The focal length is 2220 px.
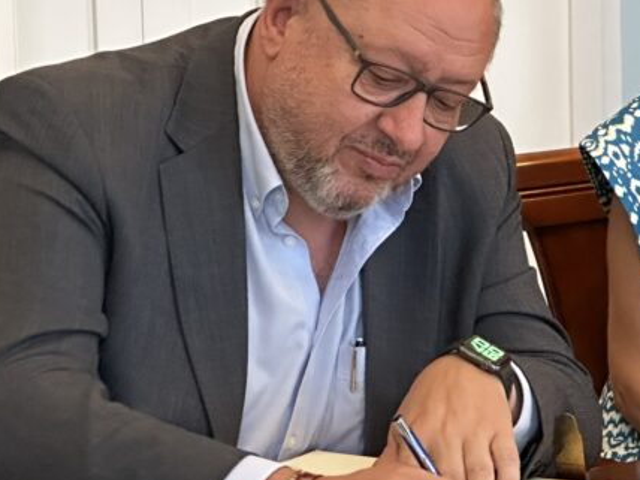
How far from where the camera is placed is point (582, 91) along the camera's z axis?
5048 mm

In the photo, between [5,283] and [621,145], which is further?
[621,145]

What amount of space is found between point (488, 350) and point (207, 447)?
32 cm

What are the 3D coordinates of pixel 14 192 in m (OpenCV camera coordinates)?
(-0.26, -0.04, 1.88)

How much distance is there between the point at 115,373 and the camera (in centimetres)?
190

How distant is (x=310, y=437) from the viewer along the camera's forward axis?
2027 mm

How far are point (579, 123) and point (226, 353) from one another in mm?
3214

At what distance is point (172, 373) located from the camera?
1.92 m

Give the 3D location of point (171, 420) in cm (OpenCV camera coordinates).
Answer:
(-13, 16, 191)

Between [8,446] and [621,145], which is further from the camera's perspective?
[621,145]

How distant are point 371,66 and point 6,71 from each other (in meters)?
2.15

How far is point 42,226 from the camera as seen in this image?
185cm

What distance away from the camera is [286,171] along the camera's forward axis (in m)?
1.97

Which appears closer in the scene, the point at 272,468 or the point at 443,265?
the point at 272,468

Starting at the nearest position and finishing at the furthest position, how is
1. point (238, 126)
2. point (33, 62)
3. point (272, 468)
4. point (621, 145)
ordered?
point (272, 468), point (238, 126), point (621, 145), point (33, 62)

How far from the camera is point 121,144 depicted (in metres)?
1.92

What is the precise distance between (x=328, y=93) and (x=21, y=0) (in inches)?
98.0

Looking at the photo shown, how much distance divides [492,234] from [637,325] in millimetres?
586

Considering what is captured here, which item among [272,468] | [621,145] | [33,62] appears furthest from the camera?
[33,62]

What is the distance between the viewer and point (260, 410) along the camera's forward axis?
2034 mm

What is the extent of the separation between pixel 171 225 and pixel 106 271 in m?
0.07

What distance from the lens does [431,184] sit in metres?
2.07

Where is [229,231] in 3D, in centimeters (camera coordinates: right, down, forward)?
(-8, -1, 194)
